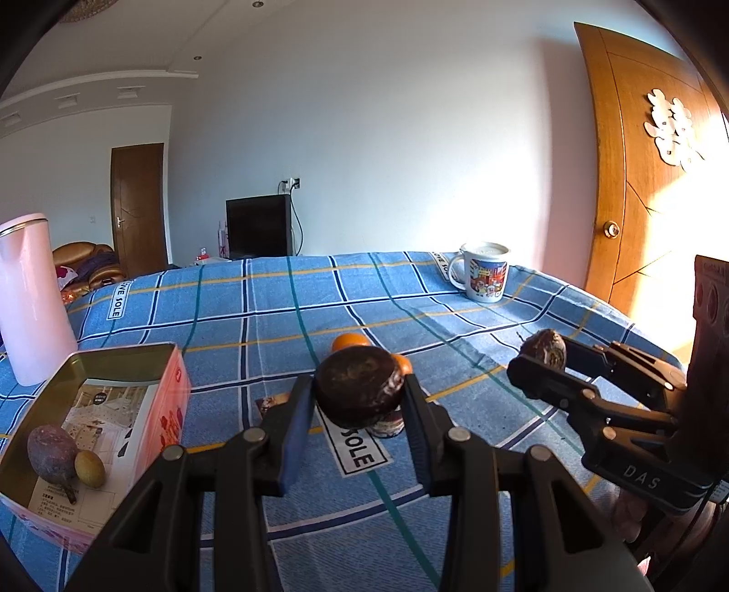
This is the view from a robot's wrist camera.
- Is the dark brown round fruit near <360, 386> less than 70 mm in width?
- Yes.
- Can you tell me if the picture mug near <485, 272> is right or left of the pink tin box near <168, 400> in this shot?
- Right.
- Compared with the picture mug near <485, 272>, is the pink tin box near <168, 400> down or up in the picture?
- Down.
- Horizontally, relative to the picture mug near <485, 272>, is the dark brown round fruit near <360, 386> left or right in the picture?
- Left.
- In the wrist camera image, does the blue checked cloth near <273, 318> need to be moved right or left to be at the picture mug near <485, 272>?
- Right.
